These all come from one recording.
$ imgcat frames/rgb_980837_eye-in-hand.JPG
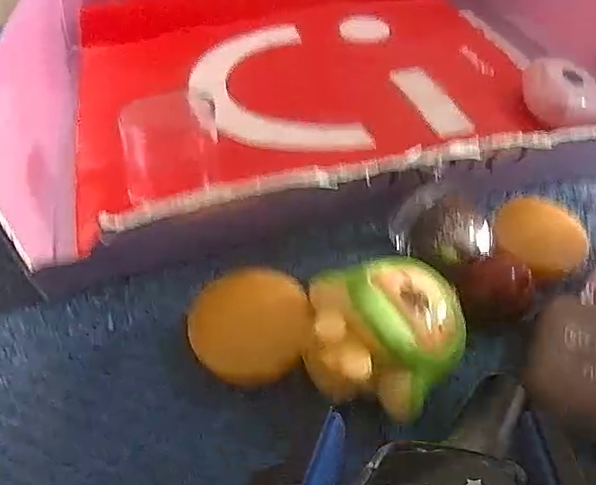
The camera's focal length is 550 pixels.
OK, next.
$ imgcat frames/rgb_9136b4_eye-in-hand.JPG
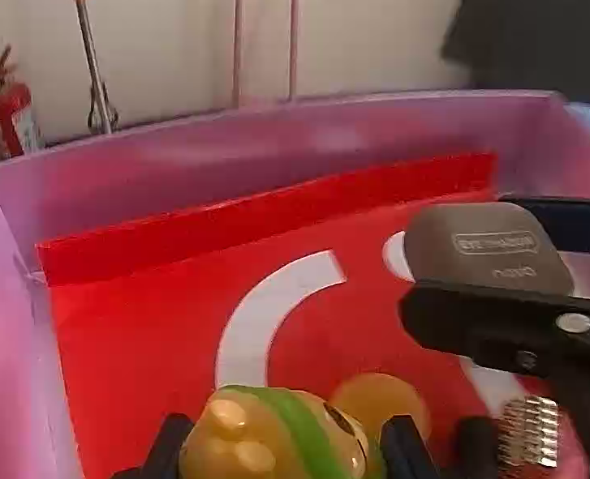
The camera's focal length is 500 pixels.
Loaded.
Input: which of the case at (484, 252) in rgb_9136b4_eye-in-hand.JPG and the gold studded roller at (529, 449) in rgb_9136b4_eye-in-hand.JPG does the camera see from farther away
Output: gold studded roller
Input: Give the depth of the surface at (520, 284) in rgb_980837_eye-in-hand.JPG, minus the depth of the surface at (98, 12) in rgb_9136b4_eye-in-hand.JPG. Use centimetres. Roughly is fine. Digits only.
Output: -92
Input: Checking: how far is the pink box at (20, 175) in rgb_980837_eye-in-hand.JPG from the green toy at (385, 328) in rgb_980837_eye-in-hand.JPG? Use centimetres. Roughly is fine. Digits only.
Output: 14
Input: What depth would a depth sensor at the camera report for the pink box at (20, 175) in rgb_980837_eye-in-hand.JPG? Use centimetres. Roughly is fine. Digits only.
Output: 18
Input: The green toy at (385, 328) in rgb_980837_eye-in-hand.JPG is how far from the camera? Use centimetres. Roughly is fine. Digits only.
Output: 14
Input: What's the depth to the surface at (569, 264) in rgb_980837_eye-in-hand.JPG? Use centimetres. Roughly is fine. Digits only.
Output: 18
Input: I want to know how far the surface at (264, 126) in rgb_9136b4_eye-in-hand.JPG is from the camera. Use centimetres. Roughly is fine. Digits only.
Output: 21
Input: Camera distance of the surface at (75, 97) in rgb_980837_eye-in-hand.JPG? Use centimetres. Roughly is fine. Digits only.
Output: 28
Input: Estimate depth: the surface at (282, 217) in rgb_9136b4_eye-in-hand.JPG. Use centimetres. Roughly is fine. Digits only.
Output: 24
